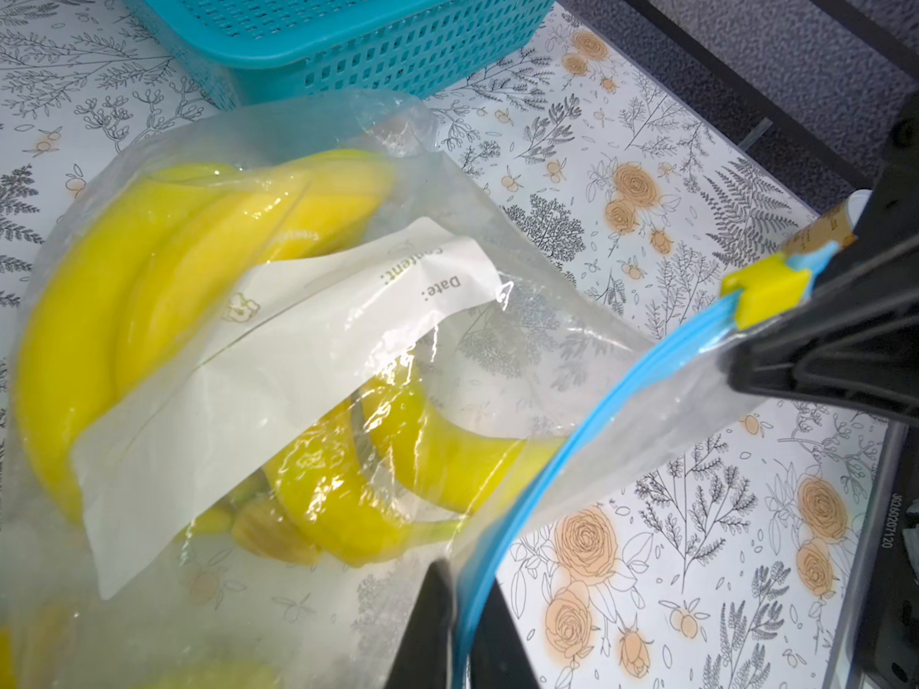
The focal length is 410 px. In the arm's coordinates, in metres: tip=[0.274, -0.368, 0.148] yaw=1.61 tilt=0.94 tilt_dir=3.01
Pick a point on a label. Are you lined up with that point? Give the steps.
Label: pixel (316, 323)
Where the gripper would land, going straight down: (397, 568)
Error right in the picture ≈ -0.041 m
Error up in the picture ≈ 0.067 m
Picture right, in the arm's axes = (cos(yaw), sin(yaw)) = (cos(1.61), sin(1.61)) = (-0.039, 0.999)
Picture up, in the arm's axes = (-sin(yaw), cos(yaw)) = (-0.999, -0.039)
Move = error right × picture right + error up × picture up = -0.041 × (-0.039, 0.999) + 0.067 × (-0.999, -0.039) = (-0.065, -0.044) m
New position = tip + move = (0.274, -0.368) + (-0.065, -0.044) = (0.209, -0.412) m
Length of the move = √((-0.065)² + (-0.044)²) = 0.078 m
Lined up (within 0.02 m)? 0.078 ≥ 0.02, so no
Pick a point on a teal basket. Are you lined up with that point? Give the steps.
Teal basket: pixel (267, 43)
Where the gripper would land, going straight down: (397, 568)
Error right in the picture ≈ -0.079 m
Error up in the picture ≈ 0.197 m
Picture right, in the arm's axes = (cos(yaw), sin(yaw)) = (cos(1.61), sin(1.61)) = (-0.039, 0.999)
Picture up, in the arm's axes = (-sin(yaw), cos(yaw)) = (-0.999, -0.039)
Move = error right × picture right + error up × picture up = -0.079 × (-0.039, 0.999) + 0.197 × (-0.999, -0.039) = (-0.194, -0.087) m
New position = tip + move = (0.274, -0.368) + (-0.194, -0.087) = (0.080, -0.455) m
Length of the move = √((-0.194)² + (-0.087)²) = 0.213 m
Lined up (within 0.02 m)? 0.213 ≥ 0.02, so no
